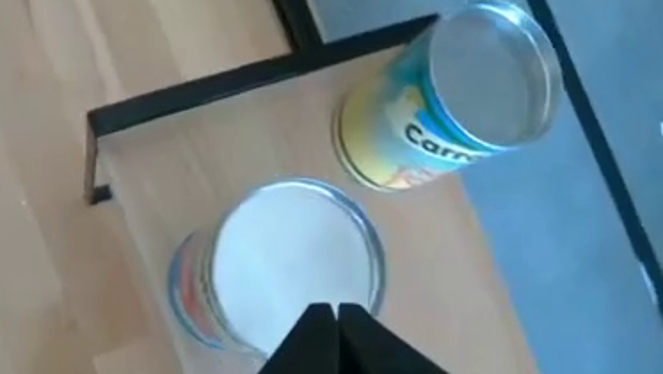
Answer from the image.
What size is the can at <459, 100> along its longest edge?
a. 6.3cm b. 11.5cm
b
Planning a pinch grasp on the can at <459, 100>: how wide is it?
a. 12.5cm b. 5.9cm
b
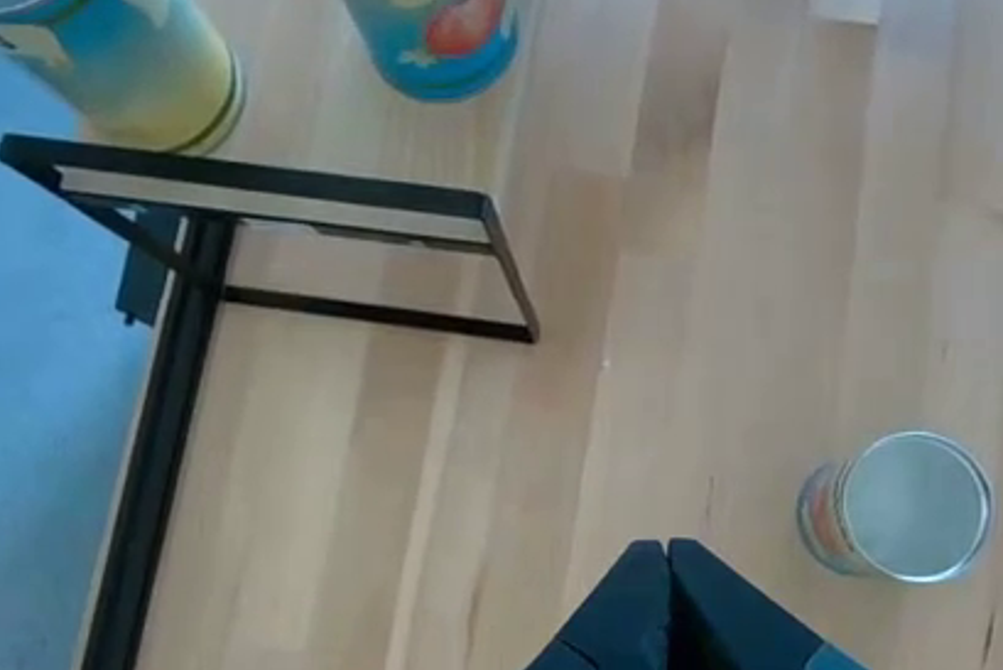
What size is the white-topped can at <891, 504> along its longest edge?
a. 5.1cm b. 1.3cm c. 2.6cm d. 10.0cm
d
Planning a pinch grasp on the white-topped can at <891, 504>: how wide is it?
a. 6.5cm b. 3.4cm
a
